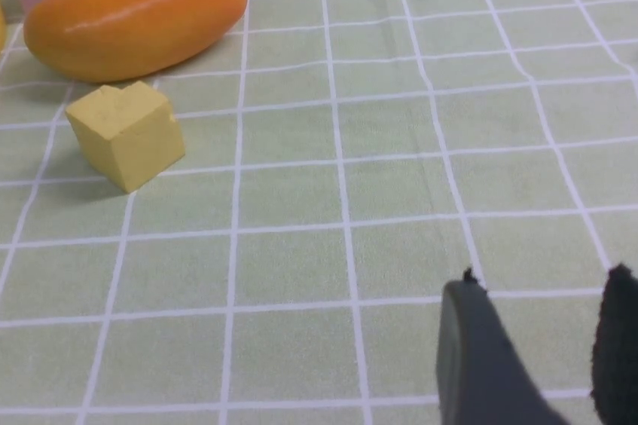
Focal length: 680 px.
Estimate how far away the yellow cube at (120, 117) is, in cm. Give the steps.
Actual span ≈ 4.9 cm
Endpoints: (103, 86), (153, 176)
Span in the image = √((153 - 103)² + (176 - 86)²) = 103 px
Distance from the camera = focal length · actual span / span in the image = 680 · 4.9 / 103 = 32.3 cm
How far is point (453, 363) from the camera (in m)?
0.089
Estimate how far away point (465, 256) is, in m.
0.276
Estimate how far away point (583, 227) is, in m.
0.280
